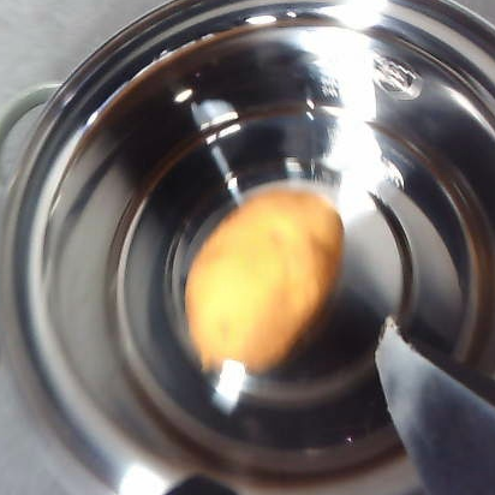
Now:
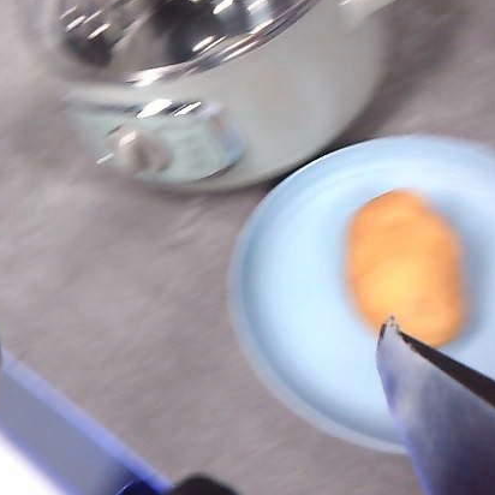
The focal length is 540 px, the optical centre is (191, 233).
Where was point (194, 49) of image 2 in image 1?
hidden
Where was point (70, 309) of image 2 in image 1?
out of view
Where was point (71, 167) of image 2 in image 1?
hidden
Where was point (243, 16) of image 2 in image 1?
hidden
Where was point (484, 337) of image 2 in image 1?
out of view
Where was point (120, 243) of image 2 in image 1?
out of view
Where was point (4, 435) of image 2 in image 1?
out of view
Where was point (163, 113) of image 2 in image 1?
out of view
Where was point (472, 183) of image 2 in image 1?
out of view
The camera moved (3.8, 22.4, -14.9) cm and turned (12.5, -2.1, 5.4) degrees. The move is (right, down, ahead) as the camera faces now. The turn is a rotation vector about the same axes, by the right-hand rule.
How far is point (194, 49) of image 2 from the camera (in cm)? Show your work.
Same point in image 1: hidden, so can't triangulate
Depth by eye ≈ 45.9 cm
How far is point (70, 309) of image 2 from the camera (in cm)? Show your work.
Same point in image 1: out of view, so can't triangulate
Depth by eye ≈ 41.4 cm
